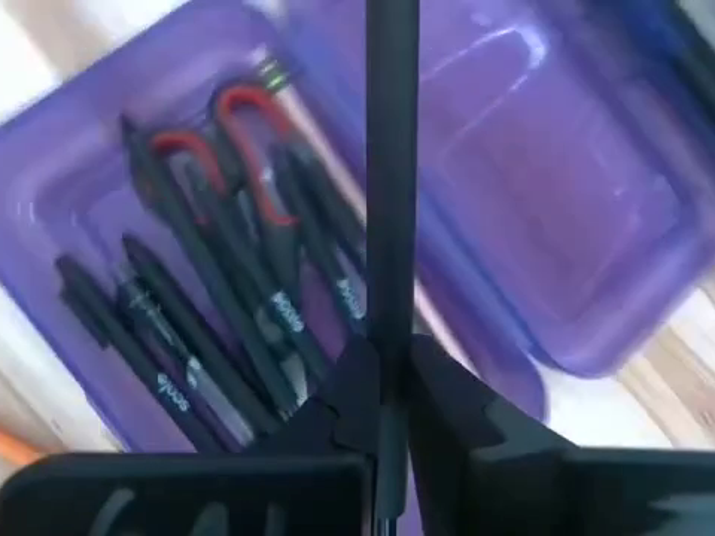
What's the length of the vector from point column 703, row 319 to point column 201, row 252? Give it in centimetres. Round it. 24
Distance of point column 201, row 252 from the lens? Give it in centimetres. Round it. 19
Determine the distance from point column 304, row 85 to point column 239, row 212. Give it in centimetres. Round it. 6
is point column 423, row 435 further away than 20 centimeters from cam no
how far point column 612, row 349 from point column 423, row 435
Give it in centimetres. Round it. 17
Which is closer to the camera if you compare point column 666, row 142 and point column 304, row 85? point column 304, row 85
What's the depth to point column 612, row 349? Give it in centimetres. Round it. 21
